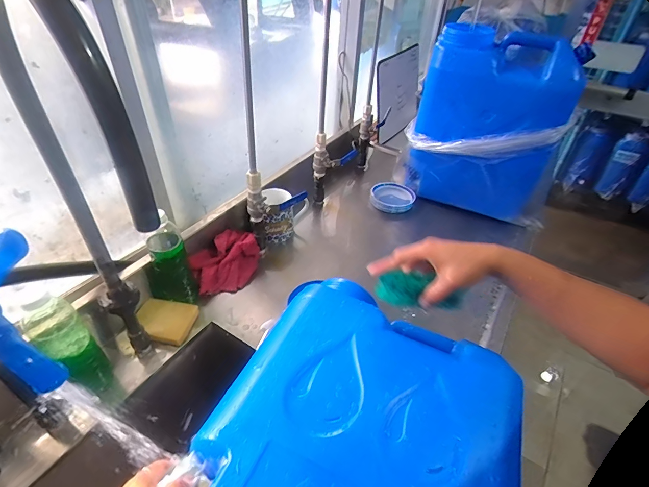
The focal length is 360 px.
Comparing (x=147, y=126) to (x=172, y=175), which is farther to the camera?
(x=172, y=175)

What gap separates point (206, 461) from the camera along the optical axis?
37.4 cm

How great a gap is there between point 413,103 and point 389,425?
4.527 feet

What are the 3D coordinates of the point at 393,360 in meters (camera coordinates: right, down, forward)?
(0.083, 0.140, 0.430)

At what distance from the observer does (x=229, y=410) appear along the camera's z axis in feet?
1.25

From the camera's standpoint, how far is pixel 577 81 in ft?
2.47

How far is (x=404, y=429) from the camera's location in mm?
370

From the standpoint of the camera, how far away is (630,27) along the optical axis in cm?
188.3

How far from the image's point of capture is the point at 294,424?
14.50 inches

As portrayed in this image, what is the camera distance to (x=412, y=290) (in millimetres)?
465

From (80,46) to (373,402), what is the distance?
394 mm

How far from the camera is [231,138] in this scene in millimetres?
852

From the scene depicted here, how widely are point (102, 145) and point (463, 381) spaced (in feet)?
2.21

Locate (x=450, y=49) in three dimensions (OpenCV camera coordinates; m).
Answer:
(0.278, -0.430, 0.796)

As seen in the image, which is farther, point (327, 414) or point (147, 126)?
point (147, 126)

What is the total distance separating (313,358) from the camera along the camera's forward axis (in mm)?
430

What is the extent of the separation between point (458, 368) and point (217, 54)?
6.855ft

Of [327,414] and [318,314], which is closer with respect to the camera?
[327,414]

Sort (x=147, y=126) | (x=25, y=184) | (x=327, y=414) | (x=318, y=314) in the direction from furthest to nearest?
(x=147, y=126), (x=25, y=184), (x=318, y=314), (x=327, y=414)

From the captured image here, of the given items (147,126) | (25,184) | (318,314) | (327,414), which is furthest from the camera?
(147,126)

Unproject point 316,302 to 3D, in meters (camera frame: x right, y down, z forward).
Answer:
(-0.012, 0.082, 0.498)

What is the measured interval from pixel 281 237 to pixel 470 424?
578 millimetres

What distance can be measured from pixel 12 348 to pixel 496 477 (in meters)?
0.42
